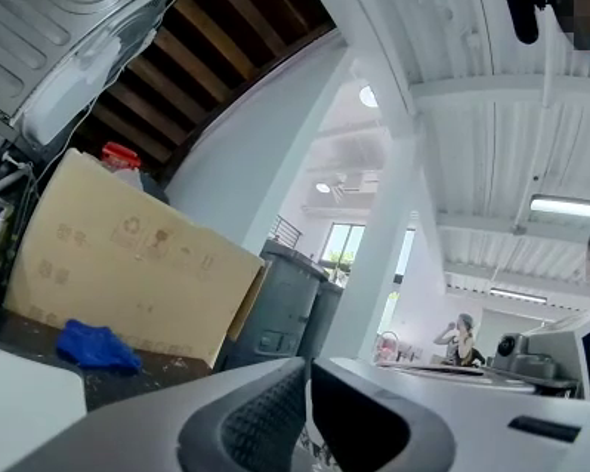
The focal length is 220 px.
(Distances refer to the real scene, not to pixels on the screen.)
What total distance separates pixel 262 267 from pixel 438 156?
2213 millimetres

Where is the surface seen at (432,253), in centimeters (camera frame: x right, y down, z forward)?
(229.2, 27.5, 333.7)

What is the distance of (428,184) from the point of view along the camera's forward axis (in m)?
2.09

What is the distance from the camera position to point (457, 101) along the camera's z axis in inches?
49.01

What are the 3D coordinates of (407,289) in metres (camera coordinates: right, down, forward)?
(2.441, 1.143, 4.420)

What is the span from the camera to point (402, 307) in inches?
170.58

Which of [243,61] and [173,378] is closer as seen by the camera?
[173,378]

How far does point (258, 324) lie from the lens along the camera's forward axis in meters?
1.00

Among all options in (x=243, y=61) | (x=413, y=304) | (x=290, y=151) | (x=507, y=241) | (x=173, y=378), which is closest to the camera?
(x=173, y=378)

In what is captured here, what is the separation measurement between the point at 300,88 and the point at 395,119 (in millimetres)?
825

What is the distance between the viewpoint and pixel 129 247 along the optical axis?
1.222ft

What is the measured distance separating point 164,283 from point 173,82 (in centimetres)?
177.9

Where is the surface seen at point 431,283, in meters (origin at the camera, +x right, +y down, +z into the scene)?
(2.892, 0.984, 4.202)

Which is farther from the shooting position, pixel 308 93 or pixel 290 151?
pixel 308 93

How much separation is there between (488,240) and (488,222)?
654 millimetres

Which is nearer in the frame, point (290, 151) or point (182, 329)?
point (182, 329)

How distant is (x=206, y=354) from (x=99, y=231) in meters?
0.40

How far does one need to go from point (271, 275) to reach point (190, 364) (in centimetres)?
65.2

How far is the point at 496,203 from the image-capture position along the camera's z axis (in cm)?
205.0

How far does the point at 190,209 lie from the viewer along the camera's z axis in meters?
1.34

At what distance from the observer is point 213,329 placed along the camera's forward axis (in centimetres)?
54.0

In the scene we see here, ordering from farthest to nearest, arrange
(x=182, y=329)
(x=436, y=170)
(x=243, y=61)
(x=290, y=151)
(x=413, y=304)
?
(x=413, y=304)
(x=436, y=170)
(x=243, y=61)
(x=290, y=151)
(x=182, y=329)

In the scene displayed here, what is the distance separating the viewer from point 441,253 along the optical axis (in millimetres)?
3212
